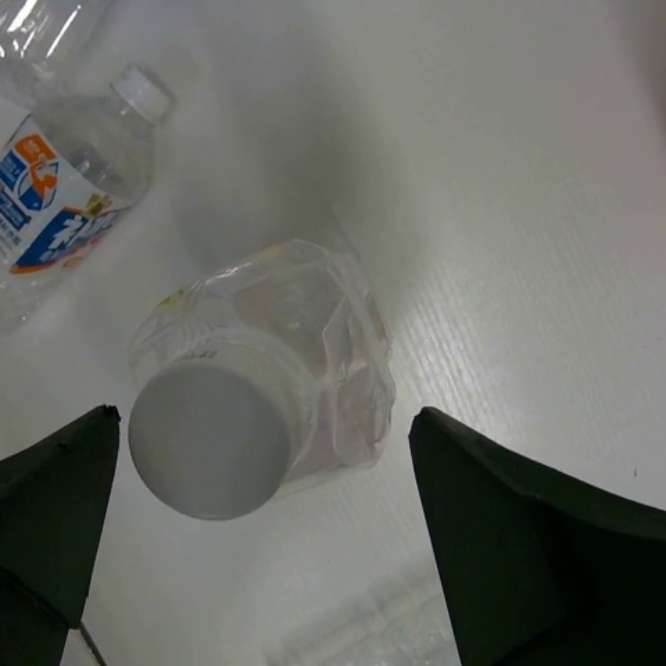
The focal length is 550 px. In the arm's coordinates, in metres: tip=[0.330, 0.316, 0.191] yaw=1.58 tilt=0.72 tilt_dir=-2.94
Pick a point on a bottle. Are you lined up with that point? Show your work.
Bottle: at (74, 169)
Spot straight below the gripper: (263, 419)
Gap right in the picture ≈ -0.124 m
Gap up in the picture ≈ 0.089 m
Picture right, in the arm's axes = (cos(yaw), sin(yaw)) = (cos(1.58), sin(1.58)) = (-0.009, 1.000)
Picture up, in the arm's axes = (-sin(yaw), cos(yaw)) = (-1.000, -0.009)
Move = gap right * picture right + gap up * picture up = -0.124 * (-0.009, 1.000) + 0.089 * (-1.000, -0.009) = (-0.088, -0.125) m
Goal = tip + move = (0.330, 0.316) + (-0.088, -0.125) = (0.242, 0.191) m
Distance to move = sqrt((-0.088)^2 + (-0.125)^2) = 0.153 m
Lined up (within 0.02 m)? 0.153 >= 0.02, so no
